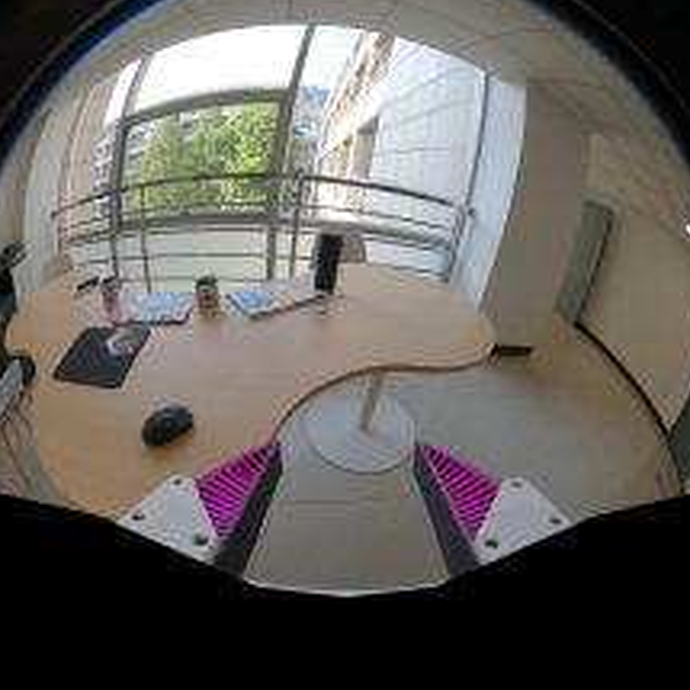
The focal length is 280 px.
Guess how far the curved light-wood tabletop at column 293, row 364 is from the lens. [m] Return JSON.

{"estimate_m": 0.64}

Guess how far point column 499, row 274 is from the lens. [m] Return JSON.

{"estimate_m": 1.83}

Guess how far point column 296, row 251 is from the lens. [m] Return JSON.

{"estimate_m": 2.05}

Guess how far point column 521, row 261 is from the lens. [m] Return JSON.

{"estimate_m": 1.78}

